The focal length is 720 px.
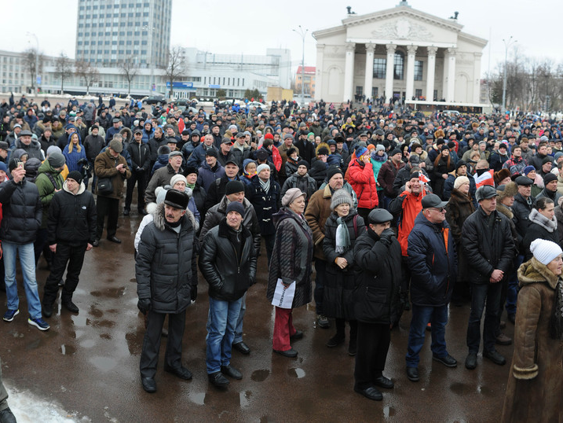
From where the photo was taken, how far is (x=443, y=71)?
7813 centimetres

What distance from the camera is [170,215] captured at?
5775 mm

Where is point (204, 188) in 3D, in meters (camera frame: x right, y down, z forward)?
(-1.04, -0.32, 9.98)

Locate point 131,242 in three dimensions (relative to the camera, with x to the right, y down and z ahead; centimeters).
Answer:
(-230, 48, 1138)

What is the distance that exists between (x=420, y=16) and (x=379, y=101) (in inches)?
906

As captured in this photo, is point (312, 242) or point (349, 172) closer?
point (312, 242)

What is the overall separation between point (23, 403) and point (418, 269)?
326 centimetres

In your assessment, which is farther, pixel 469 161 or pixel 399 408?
pixel 469 161

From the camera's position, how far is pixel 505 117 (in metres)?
39.4

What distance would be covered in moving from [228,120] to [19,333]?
17.6m

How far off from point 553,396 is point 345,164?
344 inches

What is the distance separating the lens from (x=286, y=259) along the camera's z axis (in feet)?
21.0

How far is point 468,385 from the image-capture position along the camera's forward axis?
235 inches

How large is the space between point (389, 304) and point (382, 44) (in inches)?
2874

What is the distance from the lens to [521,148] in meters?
13.1

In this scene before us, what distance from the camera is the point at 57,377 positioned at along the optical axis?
611cm

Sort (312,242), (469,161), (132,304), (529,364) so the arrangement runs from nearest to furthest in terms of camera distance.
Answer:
1. (529,364)
2. (312,242)
3. (132,304)
4. (469,161)

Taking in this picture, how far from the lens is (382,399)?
569 centimetres

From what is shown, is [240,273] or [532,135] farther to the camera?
[532,135]

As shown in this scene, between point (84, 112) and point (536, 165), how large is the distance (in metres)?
19.8

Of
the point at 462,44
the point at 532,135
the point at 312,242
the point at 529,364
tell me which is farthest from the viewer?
the point at 462,44

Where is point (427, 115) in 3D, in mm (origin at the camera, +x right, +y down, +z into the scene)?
(9103, -5994, 43887)

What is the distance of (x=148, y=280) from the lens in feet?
19.0
